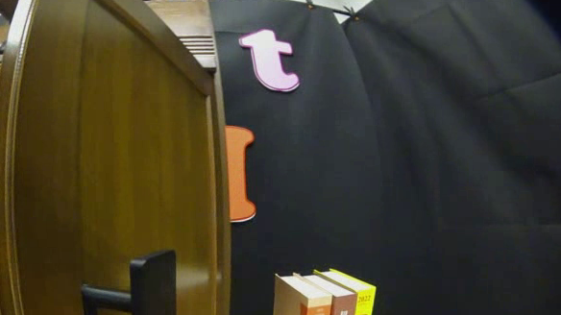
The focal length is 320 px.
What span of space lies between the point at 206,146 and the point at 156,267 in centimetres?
25.7

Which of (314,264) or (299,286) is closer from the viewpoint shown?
(299,286)

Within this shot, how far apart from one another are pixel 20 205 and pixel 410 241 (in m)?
1.068

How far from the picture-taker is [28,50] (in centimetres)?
9.9

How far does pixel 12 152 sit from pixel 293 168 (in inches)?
35.92

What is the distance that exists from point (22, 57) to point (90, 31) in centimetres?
6.6

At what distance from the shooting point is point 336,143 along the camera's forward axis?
105.8cm

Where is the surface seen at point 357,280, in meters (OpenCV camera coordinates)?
(0.159, 0.236, 0.516)

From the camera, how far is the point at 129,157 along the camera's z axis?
0.602 feet

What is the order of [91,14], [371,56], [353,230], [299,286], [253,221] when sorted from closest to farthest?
1. [91,14]
2. [299,286]
3. [253,221]
4. [353,230]
5. [371,56]

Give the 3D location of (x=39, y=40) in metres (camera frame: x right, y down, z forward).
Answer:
(-0.104, -0.073, 0.107)

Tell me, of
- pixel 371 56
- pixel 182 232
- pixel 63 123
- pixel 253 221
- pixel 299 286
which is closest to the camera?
pixel 63 123

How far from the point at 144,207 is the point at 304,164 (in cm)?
82.2

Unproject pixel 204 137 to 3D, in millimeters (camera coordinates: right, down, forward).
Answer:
(-87, -26, 351)

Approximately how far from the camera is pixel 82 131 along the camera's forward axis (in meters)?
0.136

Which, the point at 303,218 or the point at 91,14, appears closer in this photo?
the point at 91,14

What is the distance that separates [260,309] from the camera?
2.790 ft

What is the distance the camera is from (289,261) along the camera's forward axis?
0.914m

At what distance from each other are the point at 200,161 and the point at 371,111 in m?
0.950

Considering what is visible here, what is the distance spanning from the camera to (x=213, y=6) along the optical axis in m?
1.096

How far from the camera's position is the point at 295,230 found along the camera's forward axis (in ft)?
3.089

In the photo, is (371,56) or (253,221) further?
(371,56)

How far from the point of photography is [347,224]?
1003 millimetres
